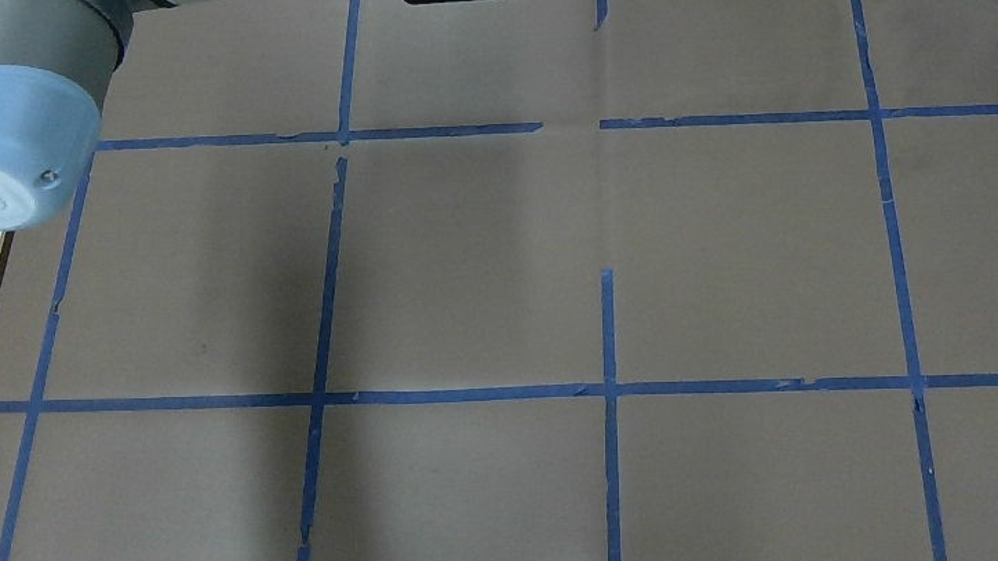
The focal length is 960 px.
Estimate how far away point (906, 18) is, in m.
0.912
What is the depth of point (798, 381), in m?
0.778
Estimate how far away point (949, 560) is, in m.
0.719
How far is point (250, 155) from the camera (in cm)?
89.5
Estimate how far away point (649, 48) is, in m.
0.910
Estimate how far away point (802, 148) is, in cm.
86.5
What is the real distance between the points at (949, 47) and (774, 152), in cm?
19.9
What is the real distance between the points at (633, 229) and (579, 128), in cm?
11.0
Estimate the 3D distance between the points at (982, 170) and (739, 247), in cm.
22.6
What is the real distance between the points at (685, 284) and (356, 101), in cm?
35.3
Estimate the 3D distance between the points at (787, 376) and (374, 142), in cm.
42.2
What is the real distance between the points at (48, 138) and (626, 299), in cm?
49.9
